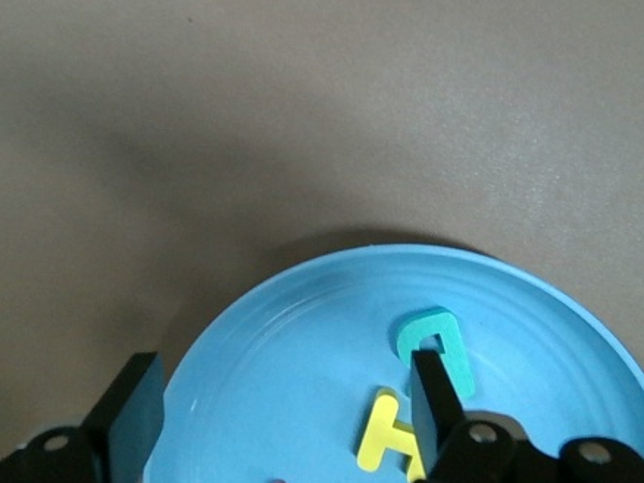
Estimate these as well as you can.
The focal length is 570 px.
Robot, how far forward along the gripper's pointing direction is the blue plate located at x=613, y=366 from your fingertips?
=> 3.5 cm
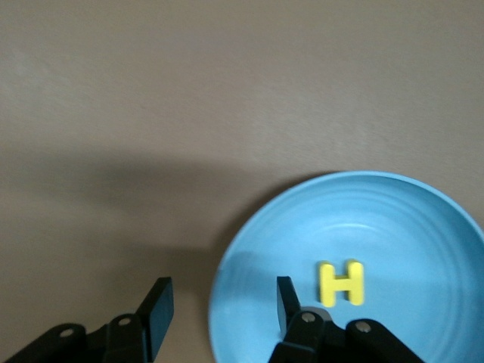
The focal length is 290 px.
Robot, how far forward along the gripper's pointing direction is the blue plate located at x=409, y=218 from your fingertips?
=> 4.2 cm
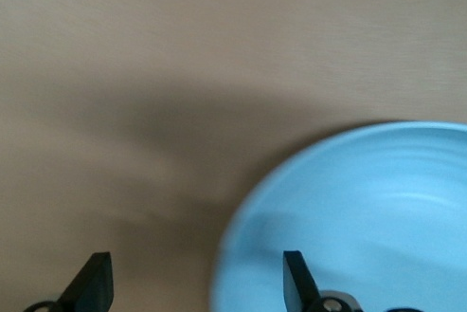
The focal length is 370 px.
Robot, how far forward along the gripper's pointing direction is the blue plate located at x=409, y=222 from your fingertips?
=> 2.2 cm
